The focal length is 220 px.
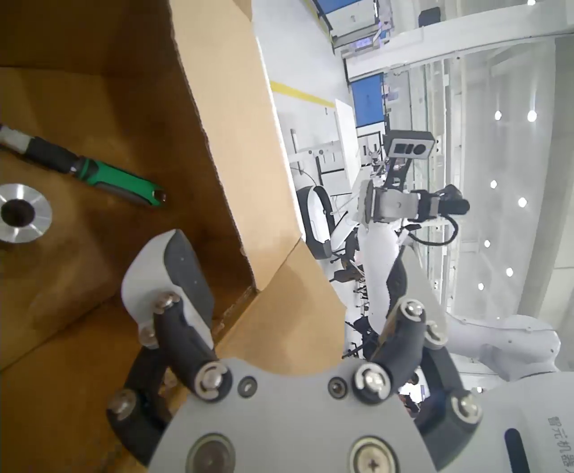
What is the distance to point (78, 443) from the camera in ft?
0.286

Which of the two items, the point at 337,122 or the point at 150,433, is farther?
the point at 337,122

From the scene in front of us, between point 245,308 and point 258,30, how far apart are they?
2.578 m

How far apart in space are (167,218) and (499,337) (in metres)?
0.645

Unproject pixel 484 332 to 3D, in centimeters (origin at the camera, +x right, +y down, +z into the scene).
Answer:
(41.0, 20.4, 42.9)

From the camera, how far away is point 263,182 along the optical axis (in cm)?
18.8

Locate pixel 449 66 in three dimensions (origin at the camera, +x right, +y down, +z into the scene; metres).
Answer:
(3.858, -4.196, 4.872)

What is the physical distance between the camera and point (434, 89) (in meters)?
5.272

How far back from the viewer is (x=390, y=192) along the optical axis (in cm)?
31.8

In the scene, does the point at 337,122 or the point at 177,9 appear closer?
the point at 177,9

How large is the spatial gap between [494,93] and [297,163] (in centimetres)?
597.1

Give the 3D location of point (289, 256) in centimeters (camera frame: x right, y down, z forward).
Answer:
(-0.3, 2.2, 23.1)

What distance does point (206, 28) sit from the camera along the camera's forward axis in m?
0.129

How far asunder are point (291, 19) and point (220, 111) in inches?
138.79

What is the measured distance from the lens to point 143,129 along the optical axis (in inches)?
9.59

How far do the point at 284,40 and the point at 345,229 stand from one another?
7.478 feet

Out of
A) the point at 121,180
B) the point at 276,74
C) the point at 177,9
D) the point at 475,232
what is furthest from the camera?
the point at 475,232

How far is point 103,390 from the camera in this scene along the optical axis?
112 mm

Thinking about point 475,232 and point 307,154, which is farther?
point 475,232

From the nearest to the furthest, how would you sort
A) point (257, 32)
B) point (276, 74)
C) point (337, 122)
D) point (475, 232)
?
point (337, 122) → point (257, 32) → point (276, 74) → point (475, 232)

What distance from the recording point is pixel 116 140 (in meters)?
0.219

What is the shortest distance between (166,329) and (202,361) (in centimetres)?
1.6

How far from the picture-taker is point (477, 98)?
486.8 centimetres
